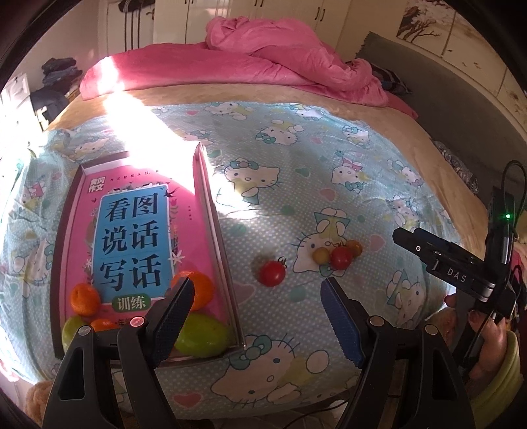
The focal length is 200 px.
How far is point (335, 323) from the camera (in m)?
0.09
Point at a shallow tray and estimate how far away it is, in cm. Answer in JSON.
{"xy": [212, 213], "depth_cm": 23.6}
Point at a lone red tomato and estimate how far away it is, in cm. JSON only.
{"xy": [272, 273], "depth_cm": 22.3}
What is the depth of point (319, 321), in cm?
21.4
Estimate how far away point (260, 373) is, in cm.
17.4
